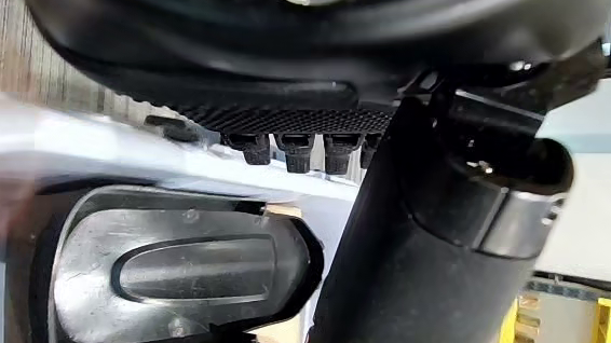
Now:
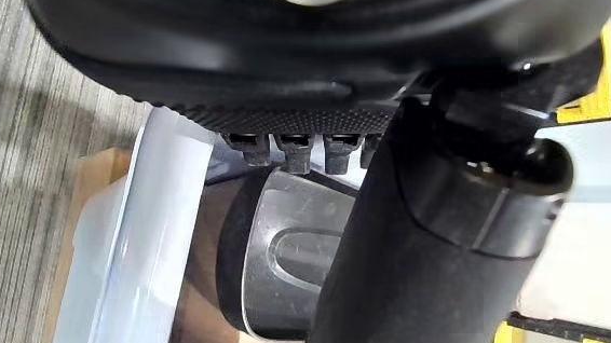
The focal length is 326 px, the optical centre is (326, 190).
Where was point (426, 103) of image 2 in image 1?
on the gripper
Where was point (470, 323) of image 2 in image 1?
on the gripper
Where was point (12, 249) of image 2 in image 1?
out of view
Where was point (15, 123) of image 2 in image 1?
out of view
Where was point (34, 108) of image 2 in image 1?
out of view
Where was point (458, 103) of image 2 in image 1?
on the gripper
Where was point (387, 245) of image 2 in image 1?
on the gripper
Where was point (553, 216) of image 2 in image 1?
on the gripper
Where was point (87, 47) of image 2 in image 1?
on the gripper
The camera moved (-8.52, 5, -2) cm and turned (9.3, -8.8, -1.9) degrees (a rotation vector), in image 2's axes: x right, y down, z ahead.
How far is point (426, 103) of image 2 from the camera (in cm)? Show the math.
In image 1: it moves with the camera, so can't triangulate
Depth by eye ≈ 6.5 cm
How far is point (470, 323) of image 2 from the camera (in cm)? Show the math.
In image 1: it moves with the camera, so can't triangulate
Depth by eye ≈ 6.7 cm
